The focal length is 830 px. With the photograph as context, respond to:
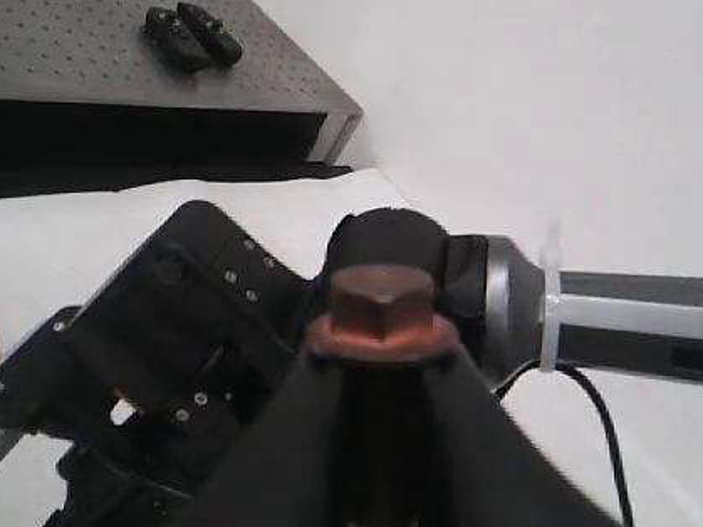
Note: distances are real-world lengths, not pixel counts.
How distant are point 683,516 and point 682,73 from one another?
41.2 centimetres

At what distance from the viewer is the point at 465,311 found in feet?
0.970

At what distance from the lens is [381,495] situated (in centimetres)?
10.8

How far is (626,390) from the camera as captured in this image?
2.768 ft

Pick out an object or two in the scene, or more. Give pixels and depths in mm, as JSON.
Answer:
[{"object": "copper bolt", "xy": [380, 313], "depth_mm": 103}]

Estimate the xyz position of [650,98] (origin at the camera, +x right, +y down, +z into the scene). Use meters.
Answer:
(0.286, -0.158, 0.778)

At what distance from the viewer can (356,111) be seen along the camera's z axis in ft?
3.365

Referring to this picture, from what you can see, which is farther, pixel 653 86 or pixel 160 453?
pixel 653 86

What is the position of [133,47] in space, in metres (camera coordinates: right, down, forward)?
(-0.224, -0.222, 0.840)

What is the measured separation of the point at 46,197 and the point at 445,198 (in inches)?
18.00

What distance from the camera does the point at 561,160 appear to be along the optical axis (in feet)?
2.802

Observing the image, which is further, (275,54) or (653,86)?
(275,54)

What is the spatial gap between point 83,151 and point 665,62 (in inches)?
21.57

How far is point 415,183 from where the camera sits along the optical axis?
996mm

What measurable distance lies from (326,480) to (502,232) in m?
0.853

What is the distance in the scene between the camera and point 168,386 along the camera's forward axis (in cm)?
32.4

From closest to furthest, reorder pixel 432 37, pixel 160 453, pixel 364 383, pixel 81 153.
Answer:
pixel 364 383 < pixel 160 453 < pixel 81 153 < pixel 432 37

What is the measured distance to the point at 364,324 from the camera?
10.5cm
